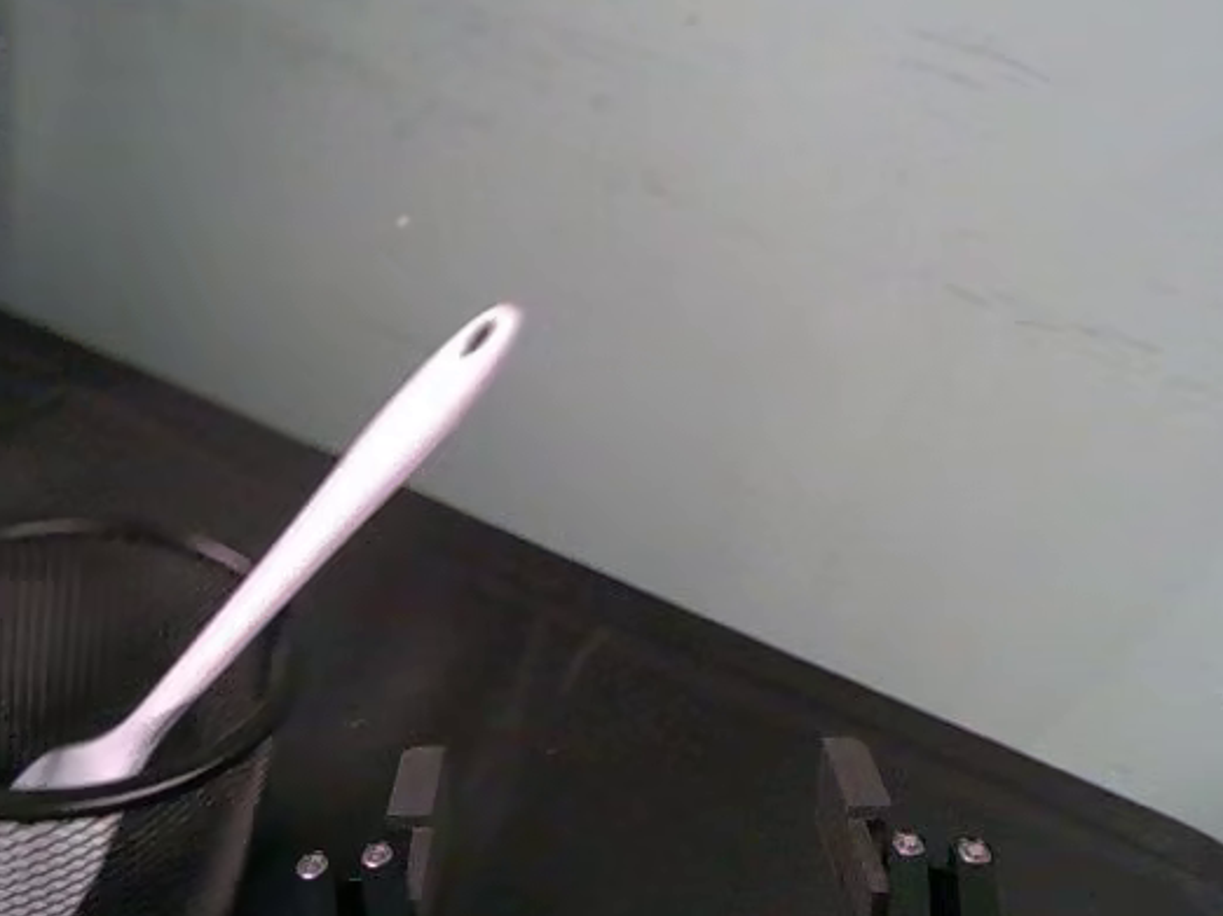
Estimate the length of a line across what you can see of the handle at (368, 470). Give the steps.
Real size ≈ 13.1 cm
Endpoints: (132, 726), (516, 312)
Size in pixels = √((516 − 132)² + (726 − 312)²) = 565 px
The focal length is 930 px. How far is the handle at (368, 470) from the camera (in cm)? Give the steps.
Depth = focal length × real size ÷ size in pixels = 930 × 13.1 ÷ 565 = 21.6 cm
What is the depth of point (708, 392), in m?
0.726
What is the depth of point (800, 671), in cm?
42.7
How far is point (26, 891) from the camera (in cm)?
16.8
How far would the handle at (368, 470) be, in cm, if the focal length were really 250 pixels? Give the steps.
Depth = focal length × real size ÷ size in pixels = 250 × 13.1 ÷ 565 = 5.8 cm
